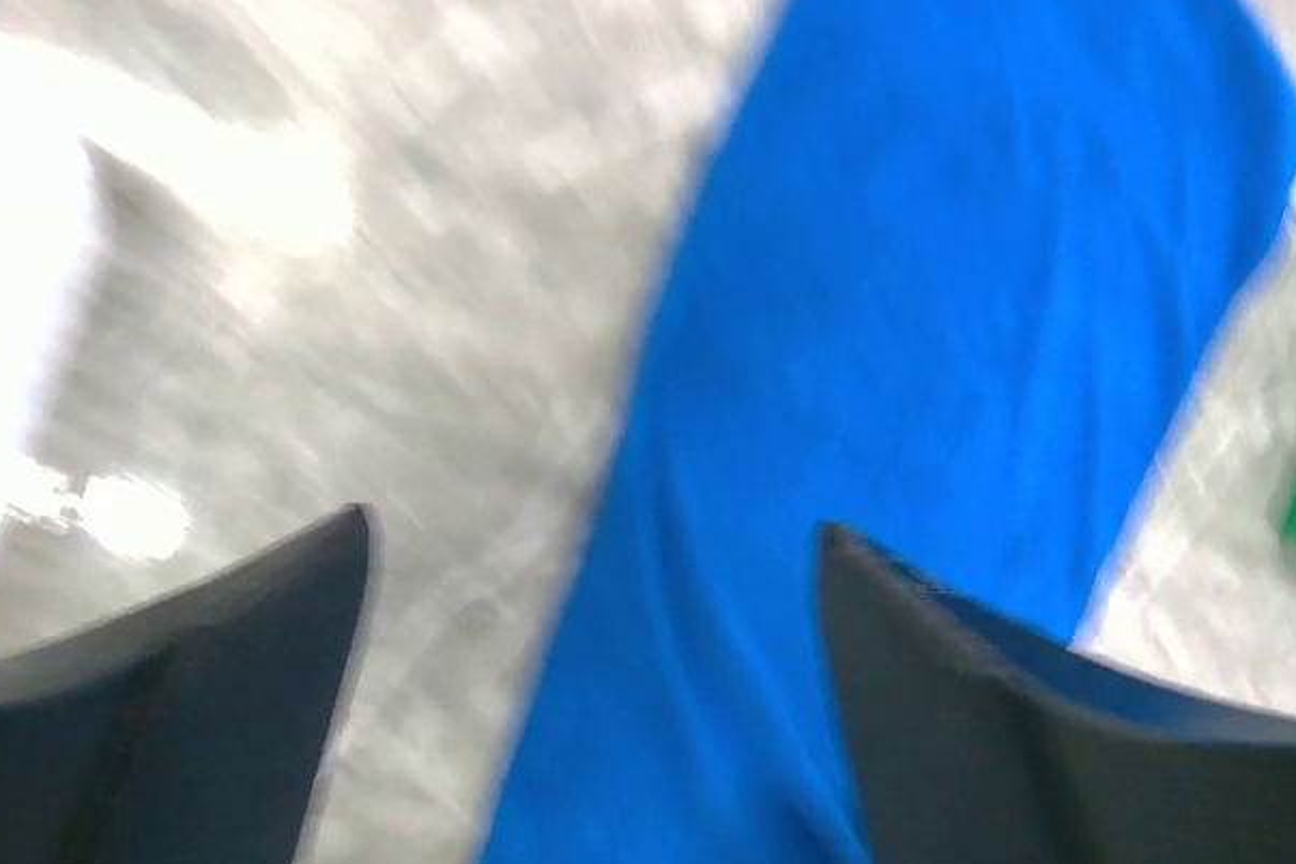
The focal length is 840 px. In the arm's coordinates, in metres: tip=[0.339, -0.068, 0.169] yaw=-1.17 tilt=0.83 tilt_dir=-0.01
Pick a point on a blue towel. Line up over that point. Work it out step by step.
Blue towel: pixel (994, 198)
Going straight down, the gripper lands at: (430, 429)
Gap right in the picture ≈ 0.242 m
Gap up in the picture ≈ 0.093 m
Picture right, in the arm's axes = (cos(yaw), sin(yaw)) = (cos(-1.17), sin(-1.17)) = (0.390, -0.921)
Picture up, in the arm's axes = (-sin(yaw), cos(yaw)) = (0.921, 0.390)
Move = gap right · picture right + gap up · picture up = 0.242 · (0.390, -0.921) + 0.093 · (0.921, 0.390) = (0.180, -0.187) m
Goal = tip + move = (0.339, -0.068) + (0.180, -0.187) = (0.519, -0.255) m
Distance to move = √(0.180² + (-0.187)²) = 0.260 m
Lined up already (within 0.02 m)? 0.260 ≥ 0.02, so no
